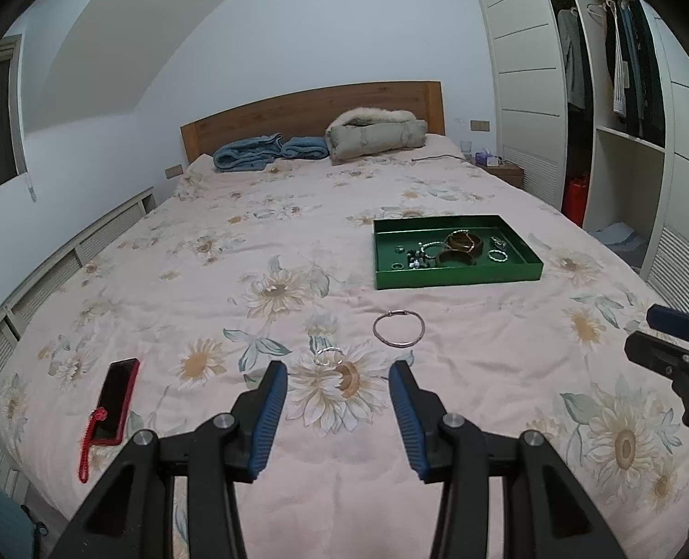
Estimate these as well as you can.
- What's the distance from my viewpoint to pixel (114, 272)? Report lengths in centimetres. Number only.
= 69.2
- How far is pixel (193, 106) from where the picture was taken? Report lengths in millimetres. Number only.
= 1559
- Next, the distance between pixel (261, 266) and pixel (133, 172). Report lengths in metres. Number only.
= 1.995
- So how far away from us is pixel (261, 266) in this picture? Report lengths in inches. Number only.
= 22.1
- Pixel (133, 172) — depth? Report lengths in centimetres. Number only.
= 162.7
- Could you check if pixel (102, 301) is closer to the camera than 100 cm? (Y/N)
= Y
